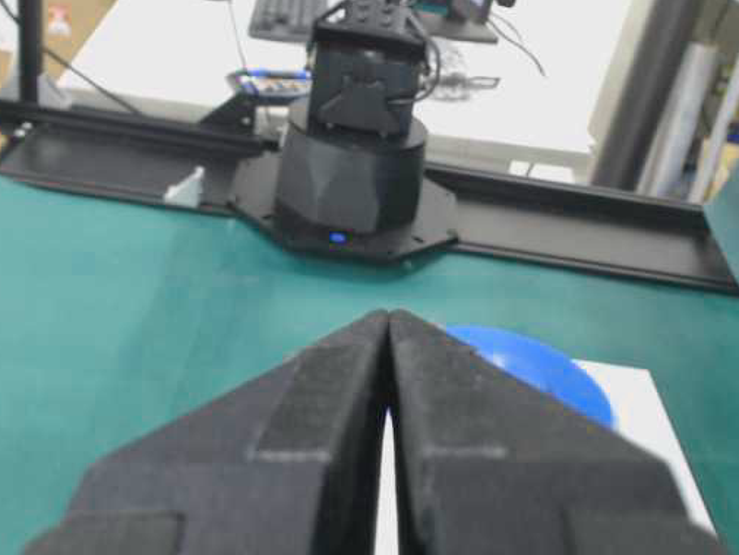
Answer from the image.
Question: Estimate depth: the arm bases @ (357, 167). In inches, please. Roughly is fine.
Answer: The depth is 25 in.

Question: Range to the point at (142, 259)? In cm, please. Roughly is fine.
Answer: The camera is 64 cm from the point at (142, 259).

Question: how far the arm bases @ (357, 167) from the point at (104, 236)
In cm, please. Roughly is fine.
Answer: About 18 cm apart.

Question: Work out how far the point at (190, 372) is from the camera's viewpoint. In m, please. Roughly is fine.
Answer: It's roughly 0.53 m from the lens.

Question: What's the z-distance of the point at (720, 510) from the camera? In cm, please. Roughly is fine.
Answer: It's about 51 cm away.

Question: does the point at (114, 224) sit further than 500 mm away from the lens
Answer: Yes

